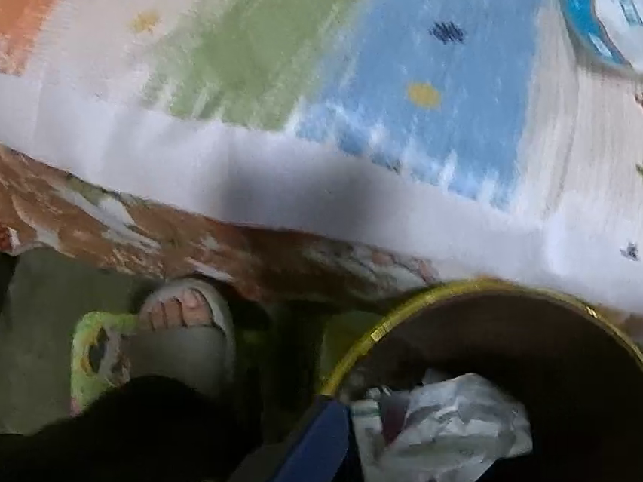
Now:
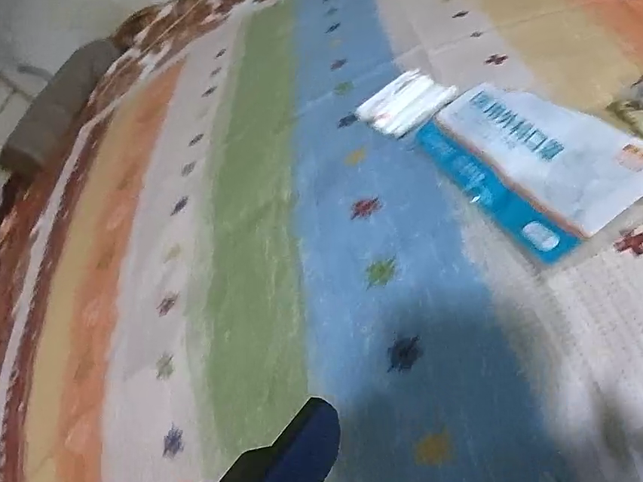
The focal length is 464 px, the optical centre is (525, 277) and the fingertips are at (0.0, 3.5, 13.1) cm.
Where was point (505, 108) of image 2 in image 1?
out of view
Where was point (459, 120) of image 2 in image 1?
out of view
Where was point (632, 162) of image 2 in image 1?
out of view
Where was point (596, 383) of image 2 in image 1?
[570, 149]
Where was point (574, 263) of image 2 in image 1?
[602, 80]
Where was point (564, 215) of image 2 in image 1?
[620, 51]
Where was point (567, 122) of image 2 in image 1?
out of view
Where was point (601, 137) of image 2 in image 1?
out of view
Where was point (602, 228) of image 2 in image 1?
out of view
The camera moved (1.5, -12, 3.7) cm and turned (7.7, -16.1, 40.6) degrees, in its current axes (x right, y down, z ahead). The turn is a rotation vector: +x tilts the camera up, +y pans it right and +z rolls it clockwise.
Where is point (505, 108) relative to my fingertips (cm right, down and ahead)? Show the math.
In image 1: out of view, so can't triangulate
Depth by eye ≈ 32.4 cm
Right of the camera ≈ -1.5 cm
Down from the camera ≈ -12.4 cm
Offset = (right, down, depth) - fingertips = (-1.5, -12.4, 32.4) - (0.0, 3.5, 13.1) = (-1.5, -15.9, 19.3) cm
Is that point where the fingertips would close? no
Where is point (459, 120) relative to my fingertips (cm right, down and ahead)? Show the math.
In image 1: out of view, so can't triangulate
Depth by eye ≈ 32.9 cm
Right of the camera ≈ -4.9 cm
Down from the camera ≈ -11.7 cm
Offset = (right, down, depth) - fingertips = (-4.9, -11.7, 32.9) - (0.0, 3.5, 13.1) = (-4.9, -15.2, 19.8) cm
Is that point where the fingertips would close? no
